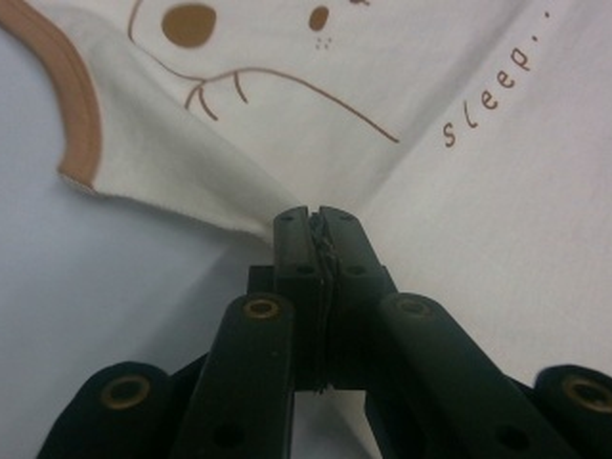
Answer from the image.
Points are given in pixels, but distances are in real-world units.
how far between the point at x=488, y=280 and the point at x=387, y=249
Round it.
3 centimetres

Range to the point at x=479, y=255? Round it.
13 centimetres

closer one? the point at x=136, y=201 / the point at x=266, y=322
the point at x=266, y=322

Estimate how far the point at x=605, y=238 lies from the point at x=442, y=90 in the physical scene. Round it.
7 centimetres

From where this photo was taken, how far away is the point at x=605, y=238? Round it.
14 centimetres

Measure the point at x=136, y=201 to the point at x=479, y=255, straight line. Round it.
11 centimetres

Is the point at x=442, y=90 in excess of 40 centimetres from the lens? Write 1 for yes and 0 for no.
0

